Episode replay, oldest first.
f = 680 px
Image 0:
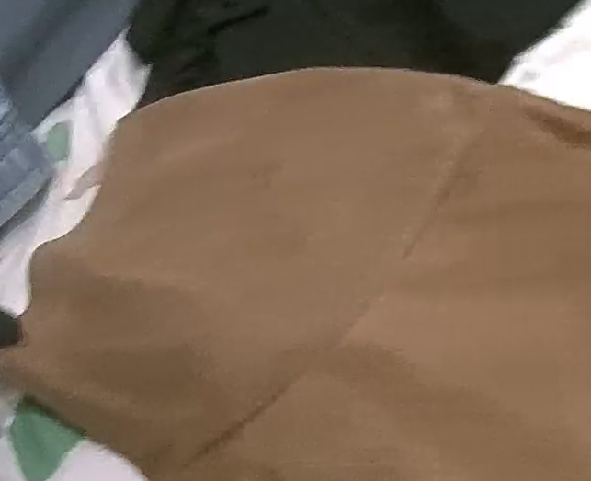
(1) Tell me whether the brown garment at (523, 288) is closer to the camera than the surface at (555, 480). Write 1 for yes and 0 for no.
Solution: 0
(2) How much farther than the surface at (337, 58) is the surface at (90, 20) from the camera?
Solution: 4.0 in.
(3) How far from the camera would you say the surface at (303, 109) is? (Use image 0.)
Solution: 12.4 in.
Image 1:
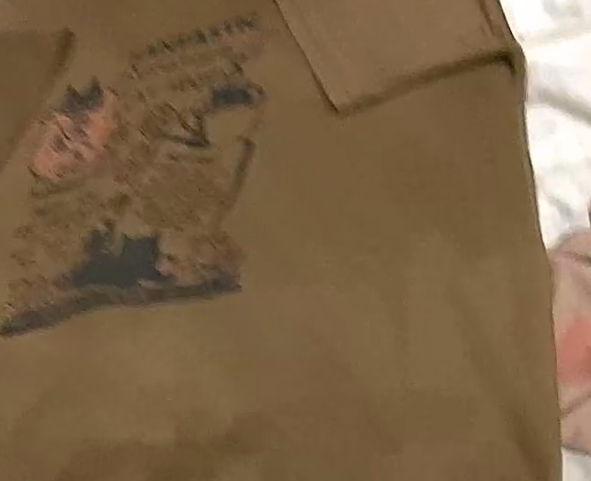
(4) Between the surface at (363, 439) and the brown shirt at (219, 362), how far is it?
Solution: 4.0 in.
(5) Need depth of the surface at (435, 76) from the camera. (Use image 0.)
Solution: 12.0 in.
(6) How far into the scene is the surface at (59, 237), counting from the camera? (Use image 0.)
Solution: 13.2 in.
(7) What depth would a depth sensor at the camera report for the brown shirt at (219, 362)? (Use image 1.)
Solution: 16.0 in.
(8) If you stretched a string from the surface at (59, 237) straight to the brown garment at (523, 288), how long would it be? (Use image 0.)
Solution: 8.8 in.
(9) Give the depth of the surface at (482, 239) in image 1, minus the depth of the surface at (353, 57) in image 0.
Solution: 2.5 in.
